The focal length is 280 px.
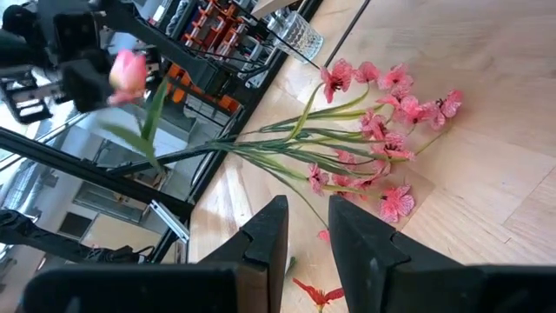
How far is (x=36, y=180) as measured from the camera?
3.63 meters

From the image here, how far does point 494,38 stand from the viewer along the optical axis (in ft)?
0.76

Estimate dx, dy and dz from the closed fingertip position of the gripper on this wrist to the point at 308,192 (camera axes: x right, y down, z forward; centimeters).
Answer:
(2.7, 2.5, 24.7)

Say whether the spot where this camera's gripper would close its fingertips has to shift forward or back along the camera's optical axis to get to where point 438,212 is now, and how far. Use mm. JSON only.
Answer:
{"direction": "forward", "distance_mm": 97}

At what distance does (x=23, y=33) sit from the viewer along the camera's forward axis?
333mm

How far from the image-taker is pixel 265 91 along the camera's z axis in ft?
2.38

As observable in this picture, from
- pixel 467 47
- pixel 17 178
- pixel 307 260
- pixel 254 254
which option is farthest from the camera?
pixel 17 178

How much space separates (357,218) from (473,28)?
0.889 feet

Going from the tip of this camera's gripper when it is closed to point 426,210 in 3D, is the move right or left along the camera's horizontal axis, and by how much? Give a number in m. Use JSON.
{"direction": "right", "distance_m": 0.102}

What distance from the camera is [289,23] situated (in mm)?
523

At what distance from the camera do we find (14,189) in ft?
11.57

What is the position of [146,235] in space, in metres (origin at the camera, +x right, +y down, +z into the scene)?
(-1.313, 0.757, 2.755)

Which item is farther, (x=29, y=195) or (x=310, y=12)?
(x=29, y=195)

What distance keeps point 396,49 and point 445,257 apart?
0.34 meters

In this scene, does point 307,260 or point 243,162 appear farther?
point 243,162

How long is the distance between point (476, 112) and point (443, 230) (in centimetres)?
9.6

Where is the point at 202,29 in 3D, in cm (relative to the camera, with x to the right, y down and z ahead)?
(-62.1, -103.9, 226.2)

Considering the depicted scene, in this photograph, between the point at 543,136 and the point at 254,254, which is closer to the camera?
the point at 254,254

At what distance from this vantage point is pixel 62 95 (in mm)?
317

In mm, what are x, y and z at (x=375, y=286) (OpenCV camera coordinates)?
(22, 30, 65)

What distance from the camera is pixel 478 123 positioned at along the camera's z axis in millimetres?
211

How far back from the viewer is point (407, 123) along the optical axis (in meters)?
0.27

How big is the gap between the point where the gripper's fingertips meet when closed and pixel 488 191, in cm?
14.8

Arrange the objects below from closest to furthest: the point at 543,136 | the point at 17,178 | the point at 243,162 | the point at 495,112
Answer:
the point at 543,136
the point at 495,112
the point at 243,162
the point at 17,178

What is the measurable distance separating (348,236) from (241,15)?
246.2 cm

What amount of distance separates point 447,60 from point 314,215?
8.16 inches

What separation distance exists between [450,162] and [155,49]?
38.9cm
